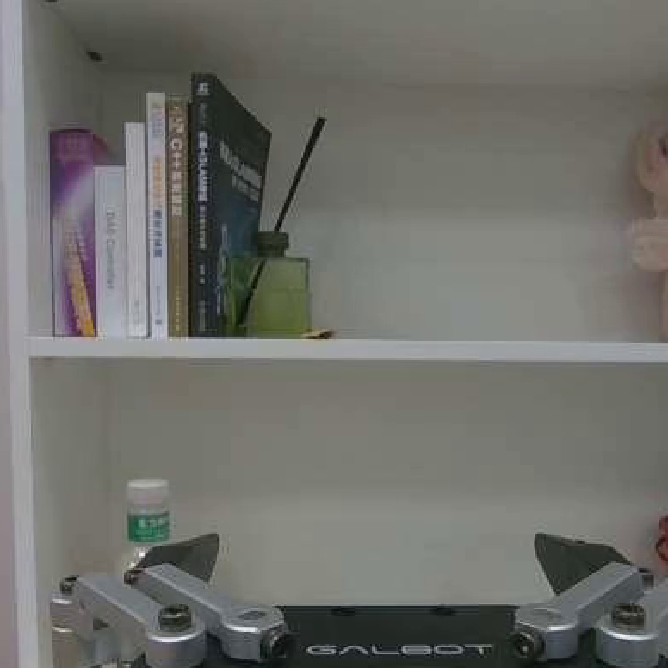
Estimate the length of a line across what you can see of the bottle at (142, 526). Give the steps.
True size ≈ 4.1 cm
Endpoints: (126, 525), (169, 530)
Apparent size = √((169 − 126)² + (530 − 525)²) = 43 px
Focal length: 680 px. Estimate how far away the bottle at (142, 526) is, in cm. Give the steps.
Distance = focal length × true size / apparent size = 680 × 4.1 / 43 = 64.8 cm
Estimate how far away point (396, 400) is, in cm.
88.1
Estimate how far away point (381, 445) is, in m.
0.884
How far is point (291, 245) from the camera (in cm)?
85.9
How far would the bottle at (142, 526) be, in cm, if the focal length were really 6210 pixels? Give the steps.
Distance = focal length × true size / apparent size = 6210 × 4.1 / 43 = 592.1 cm
